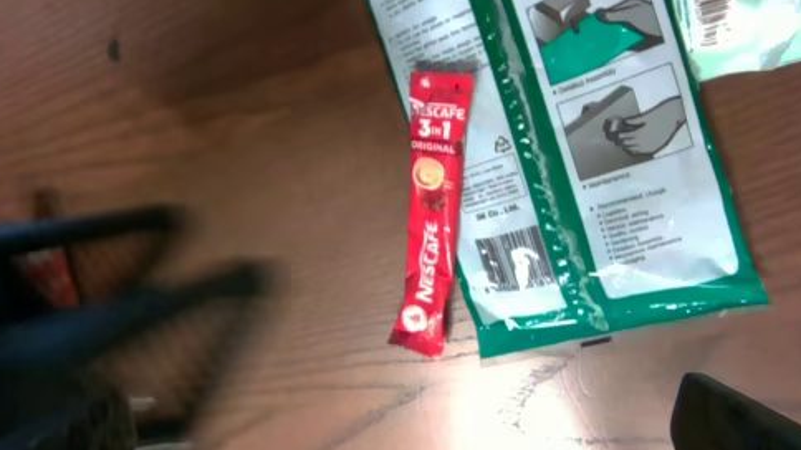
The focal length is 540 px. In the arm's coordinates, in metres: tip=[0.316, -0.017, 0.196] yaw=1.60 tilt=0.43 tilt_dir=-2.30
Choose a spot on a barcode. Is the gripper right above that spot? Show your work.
Barcode: at (517, 263)
Spot straight below the gripper: (514, 249)
Error right in the picture ≈ 0.001 m
Error up in the picture ≈ -0.008 m
Picture right, in the arm's axes = (cos(yaw), sin(yaw)) = (cos(1.60), sin(1.60)) = (-0.029, 1.000)
Picture up, in the arm's axes = (-sin(yaw), cos(yaw)) = (-1.000, -0.029)
Move = error right * picture right + error up * picture up = 0.001 * (-0.029, 1.000) + (-0.008) * (-1.000, -0.029) = (0.008, 0.001) m
Goal = tip + move = (0.316, -0.017) + (0.008, 0.001) = (0.324, -0.016) m
Distance to move = sqrt(0.008^2 + 0.001^2) = 0.008 m
Lined up (within 0.02 m)? 0.008 < 0.02, so yes
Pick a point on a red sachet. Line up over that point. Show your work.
Red sachet: at (442, 90)
Spot straight below the gripper: (514, 249)
Error right in the picture ≈ -0.038 m
Error up in the picture ≈ 0.080 m
Picture right, in the arm's axes = (cos(yaw), sin(yaw)) = (cos(1.60), sin(1.60)) = (-0.029, 1.000)
Picture up, in the arm's axes = (-sin(yaw), cos(yaw)) = (-1.000, -0.029)
Move = error right * picture right + error up * picture up = -0.038 * (-0.029, 1.000) + 0.080 * (-1.000, -0.029) = (-0.079, -0.040) m
Goal = tip + move = (0.316, -0.017) + (-0.079, -0.040) = (0.237, -0.057) m
Distance to move = sqrt((-0.079)^2 + (-0.040)^2) = 0.089 m
Lined up before moving (within 0.02 m)? 0.089 >= 0.02, so no
